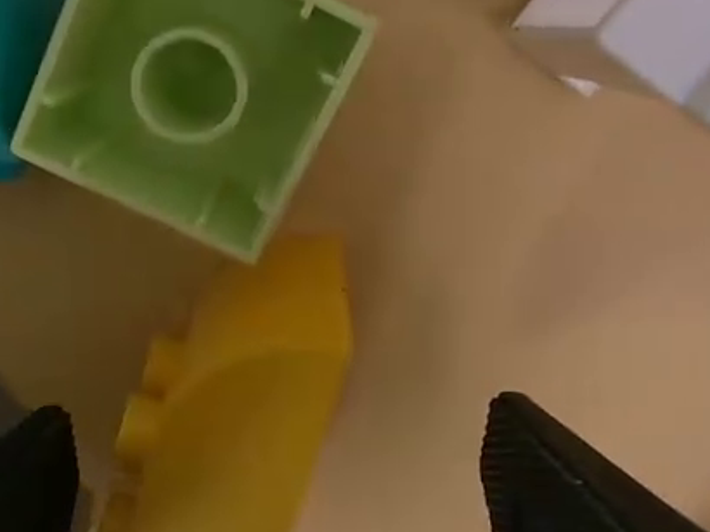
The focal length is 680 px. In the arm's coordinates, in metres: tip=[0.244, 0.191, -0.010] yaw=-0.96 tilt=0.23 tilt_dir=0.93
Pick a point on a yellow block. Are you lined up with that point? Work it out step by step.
Yellow block: at (260, 435)
Spot straight below the gripper: (278, 437)
Gap right in the picture ≈ -0.001 m
Gap up in the picture ≈ 0.009 m
Picture right, in the arm's axes = (cos(yaw), sin(yaw)) = (cos(-0.96), sin(-0.96)) = (0.574, -0.819)
Picture up, in the arm's axes = (-sin(yaw), cos(yaw)) = (0.819, 0.574)
Move = gap right · picture right + gap up · picture up = -0.001 · (0.574, -0.819) + 0.009 · (0.819, 0.574) = (0.007, 0.006) m
New position = tip + move = (0.244, 0.191) + (0.007, 0.006) = (0.251, 0.197) m
Length of the move = √(0.007² + 0.006²) = 0.009 m
Lined up (within 0.02 m)? 0.009 < 0.02, so yes
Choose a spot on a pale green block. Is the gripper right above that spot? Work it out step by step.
Pale green block: at (277, 89)
Spot straight below the gripper: (278, 437)
Gap right in the picture ≈ 0.001 m
Gap up in the picture ≈ 0.048 m
Picture right, in the arm's axes = (cos(yaw), sin(yaw)) = (cos(-0.96), sin(-0.96)) = (0.574, -0.819)
Picture up, in the arm's axes = (-sin(yaw), cos(yaw)) = (0.819, 0.574)
Move = gap right · picture right + gap up · picture up = 0.001 · (0.574, -0.819) + 0.048 · (0.819, 0.574) = (0.040, 0.027) m
New position = tip + move = (0.244, 0.191) + (0.040, 0.027) = (0.284, 0.218) m
Length of the move = √(0.040² + 0.027²) = 0.048 m
Lined up (within 0.02 m)? 0.048 ≥ 0.02, so no
